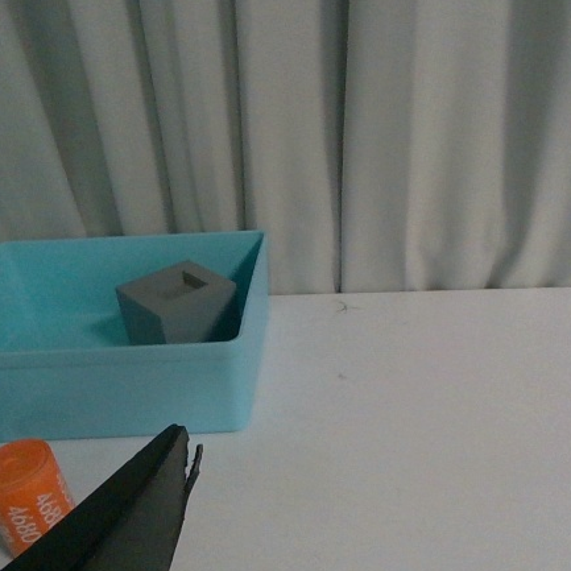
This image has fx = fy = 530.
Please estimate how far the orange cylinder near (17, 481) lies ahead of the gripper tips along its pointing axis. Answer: 0.154 metres
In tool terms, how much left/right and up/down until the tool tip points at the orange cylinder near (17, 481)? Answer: left: 0.210 metres and down: 0.188 metres
